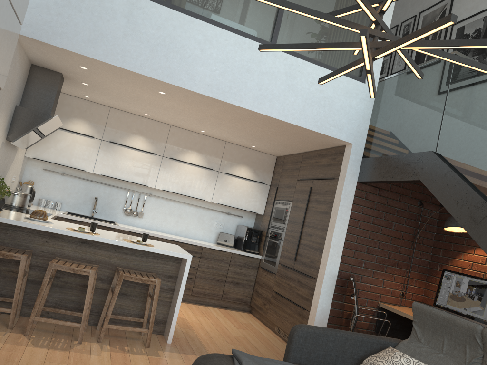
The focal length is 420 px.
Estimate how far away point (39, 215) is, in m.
3.945
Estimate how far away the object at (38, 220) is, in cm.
398.4
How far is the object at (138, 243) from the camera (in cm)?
408.0
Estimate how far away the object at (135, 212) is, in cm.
620.3
